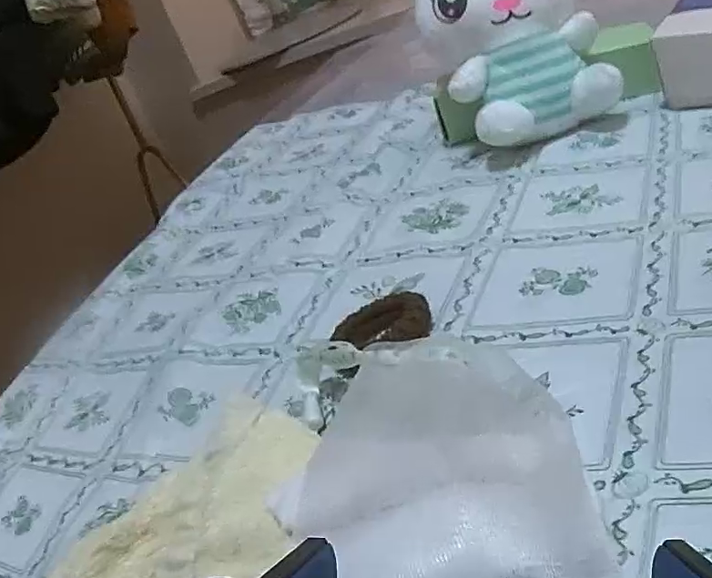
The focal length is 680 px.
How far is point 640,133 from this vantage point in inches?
17.38

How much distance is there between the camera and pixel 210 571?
0.217 m

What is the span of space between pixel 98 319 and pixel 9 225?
966mm

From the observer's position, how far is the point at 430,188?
48.8 cm

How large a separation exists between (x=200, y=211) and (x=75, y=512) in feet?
1.155

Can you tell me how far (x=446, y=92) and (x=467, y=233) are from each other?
6.95 inches

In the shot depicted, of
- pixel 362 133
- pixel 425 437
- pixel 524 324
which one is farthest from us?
pixel 362 133

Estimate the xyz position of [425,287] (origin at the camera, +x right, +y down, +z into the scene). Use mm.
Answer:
(38, -1, 379)

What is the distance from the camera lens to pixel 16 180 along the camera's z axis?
4.404 feet

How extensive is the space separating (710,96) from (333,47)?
116.8cm

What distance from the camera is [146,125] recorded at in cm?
161.7

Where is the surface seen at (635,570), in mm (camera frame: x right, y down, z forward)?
(86, 88, 189)

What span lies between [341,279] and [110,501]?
19.1 centimetres

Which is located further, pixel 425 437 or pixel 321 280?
pixel 321 280

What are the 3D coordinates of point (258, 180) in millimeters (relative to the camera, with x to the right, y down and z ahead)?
(-97, -105, 655)

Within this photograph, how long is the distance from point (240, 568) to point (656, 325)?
198 millimetres

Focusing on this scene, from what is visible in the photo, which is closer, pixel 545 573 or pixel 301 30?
pixel 545 573

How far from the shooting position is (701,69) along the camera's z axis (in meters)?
0.421

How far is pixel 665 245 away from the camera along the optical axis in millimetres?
323

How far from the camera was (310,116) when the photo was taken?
0.772 m

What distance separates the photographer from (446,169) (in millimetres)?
506

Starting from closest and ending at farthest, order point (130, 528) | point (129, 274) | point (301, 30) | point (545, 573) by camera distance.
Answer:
point (545, 573), point (130, 528), point (129, 274), point (301, 30)
